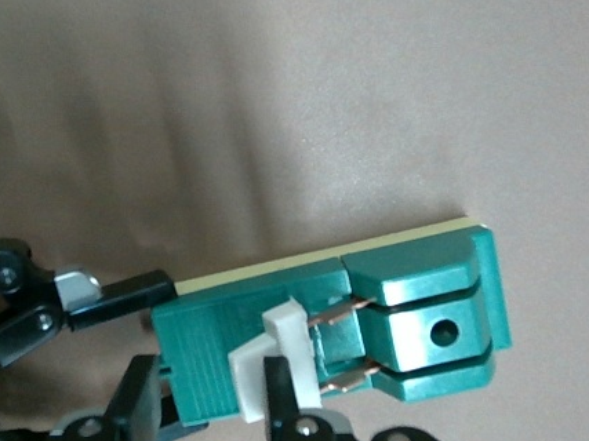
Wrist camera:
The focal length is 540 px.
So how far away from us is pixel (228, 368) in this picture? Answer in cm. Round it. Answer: That's 18 cm.
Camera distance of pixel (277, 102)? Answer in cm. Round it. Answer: Maybe 19 cm.
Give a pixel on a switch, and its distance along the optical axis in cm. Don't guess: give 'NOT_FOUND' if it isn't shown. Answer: (348, 327), 18 cm
